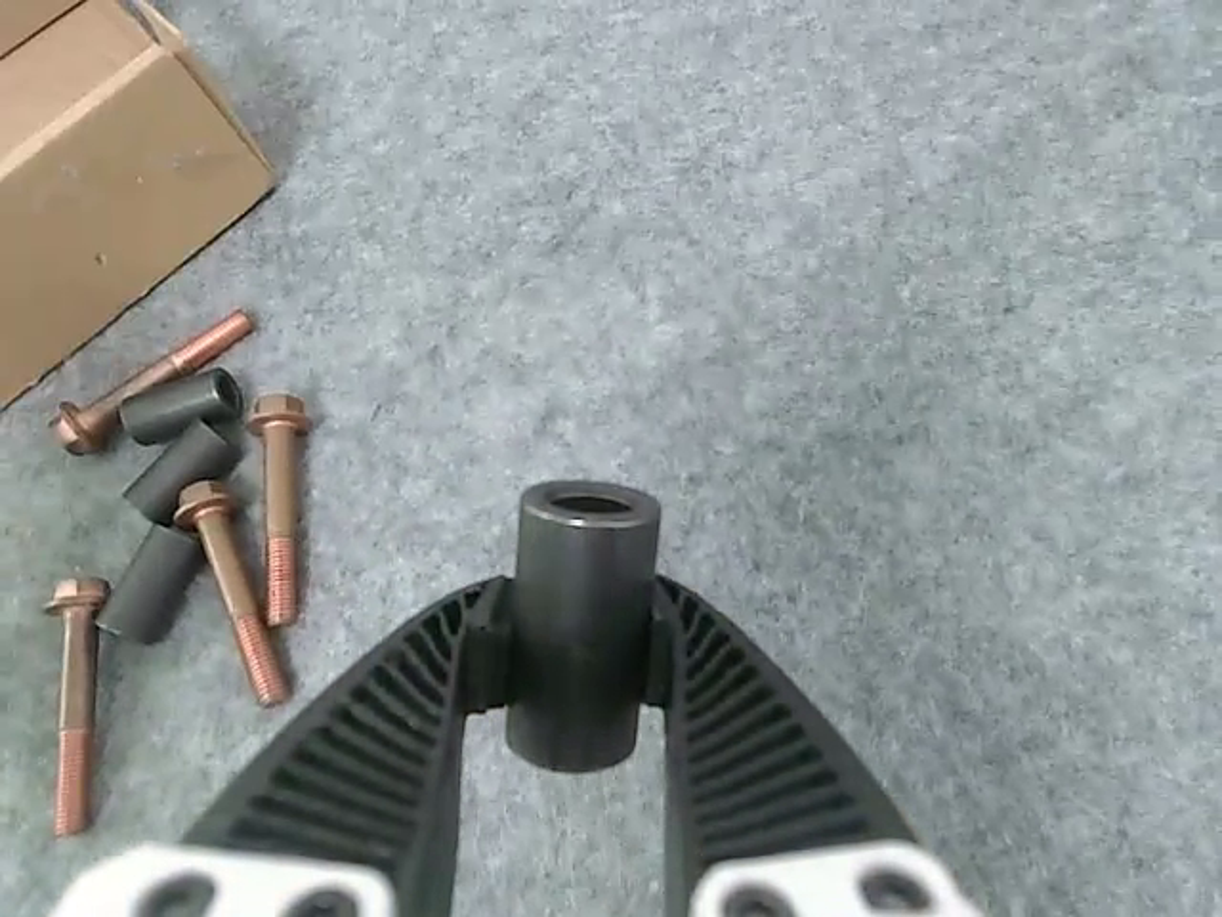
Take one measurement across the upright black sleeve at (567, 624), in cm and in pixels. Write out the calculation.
True span: about 1.9 cm
Edges: (514, 620), (647, 632)
Apparent span = sqrt((647 - 514)^2 + (632 - 620)^2) = 134 px
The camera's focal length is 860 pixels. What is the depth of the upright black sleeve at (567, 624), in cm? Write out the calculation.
Depth = focal length * true span / apparent span = 860 * 1.9 / 134 = 12.2 cm
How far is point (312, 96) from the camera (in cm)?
36.0
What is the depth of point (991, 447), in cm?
25.0
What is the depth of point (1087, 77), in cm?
29.5
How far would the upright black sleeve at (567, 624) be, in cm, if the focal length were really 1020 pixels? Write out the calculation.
Depth = focal length * true span / apparent span = 1020 * 1.9 / 134 = 14.5 cm
